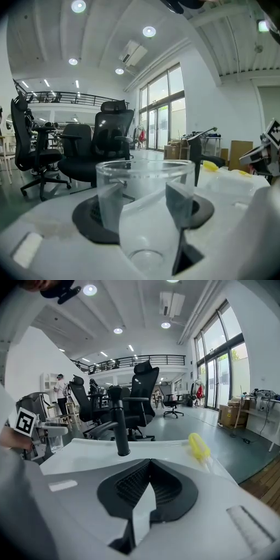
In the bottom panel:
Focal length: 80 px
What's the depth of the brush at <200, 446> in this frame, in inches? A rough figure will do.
8 in
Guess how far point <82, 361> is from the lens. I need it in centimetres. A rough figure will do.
540 cm
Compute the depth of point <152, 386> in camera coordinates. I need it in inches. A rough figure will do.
35 in
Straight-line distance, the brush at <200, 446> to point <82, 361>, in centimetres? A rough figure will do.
875 cm
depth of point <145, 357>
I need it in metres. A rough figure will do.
4.89 m
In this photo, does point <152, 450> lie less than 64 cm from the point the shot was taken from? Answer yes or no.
Yes
